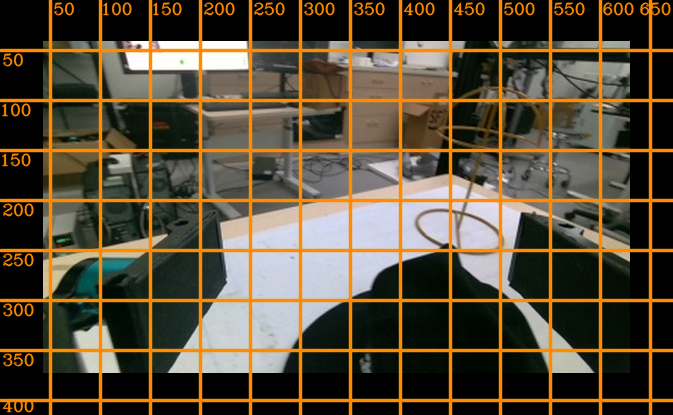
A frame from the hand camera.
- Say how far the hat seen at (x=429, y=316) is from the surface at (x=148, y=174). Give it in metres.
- 1.69 m.
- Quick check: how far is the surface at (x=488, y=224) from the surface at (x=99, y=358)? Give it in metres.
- 0.63 m.
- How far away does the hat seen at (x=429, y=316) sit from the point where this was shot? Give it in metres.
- 0.21 m.
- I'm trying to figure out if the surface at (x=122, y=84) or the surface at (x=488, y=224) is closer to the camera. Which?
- The surface at (x=488, y=224).
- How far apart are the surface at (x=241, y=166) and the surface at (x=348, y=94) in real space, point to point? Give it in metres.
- 1.23 m.
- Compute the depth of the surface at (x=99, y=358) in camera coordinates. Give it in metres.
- 0.30 m.
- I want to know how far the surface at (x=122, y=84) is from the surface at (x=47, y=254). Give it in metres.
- 1.88 m.
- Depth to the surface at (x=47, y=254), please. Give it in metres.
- 1.31 m.
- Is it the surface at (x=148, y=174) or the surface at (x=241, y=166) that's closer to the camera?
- The surface at (x=148, y=174).
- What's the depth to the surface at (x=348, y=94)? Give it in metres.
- 2.92 m.
